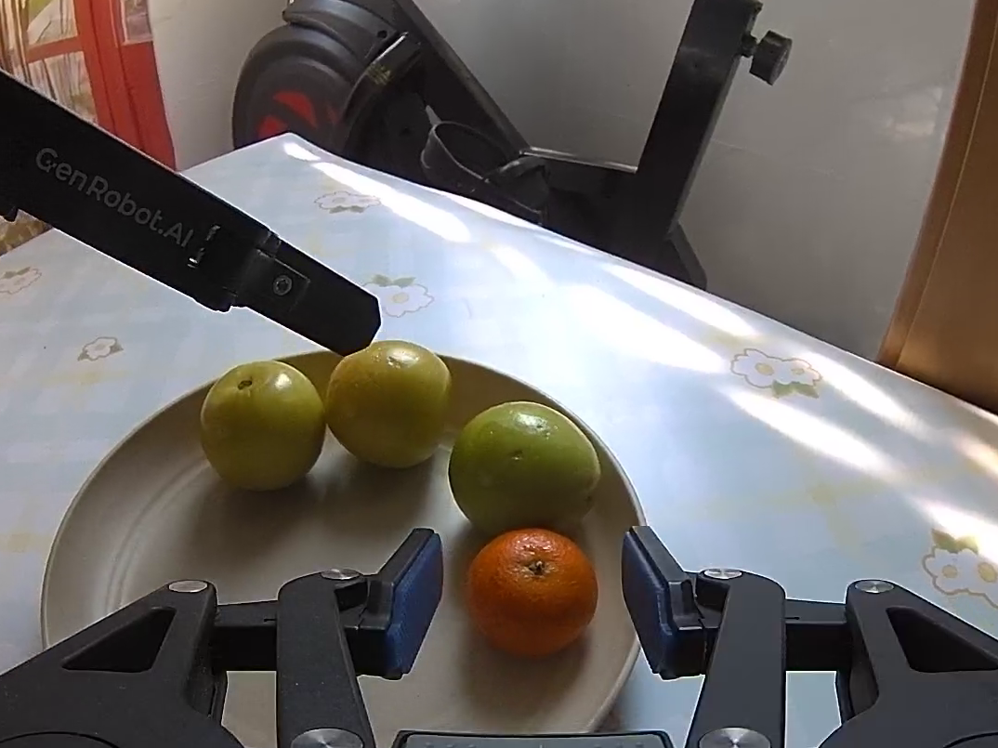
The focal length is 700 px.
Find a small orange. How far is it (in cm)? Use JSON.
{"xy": [532, 591], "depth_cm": 18.7}
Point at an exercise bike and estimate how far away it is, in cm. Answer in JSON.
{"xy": [701, 79], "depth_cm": 65.4}
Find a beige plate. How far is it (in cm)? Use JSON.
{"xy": [128, 547], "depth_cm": 21.5}
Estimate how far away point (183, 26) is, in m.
1.01
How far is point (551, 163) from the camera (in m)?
0.81
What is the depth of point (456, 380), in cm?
27.3
